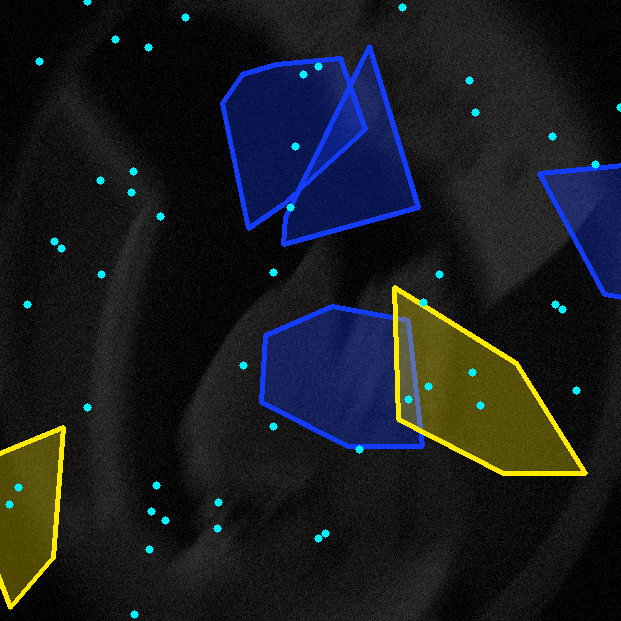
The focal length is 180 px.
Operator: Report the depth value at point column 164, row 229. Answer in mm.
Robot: 1235 mm
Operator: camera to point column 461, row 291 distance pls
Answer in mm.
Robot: 208 mm
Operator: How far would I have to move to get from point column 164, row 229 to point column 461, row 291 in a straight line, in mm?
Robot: 1999 mm
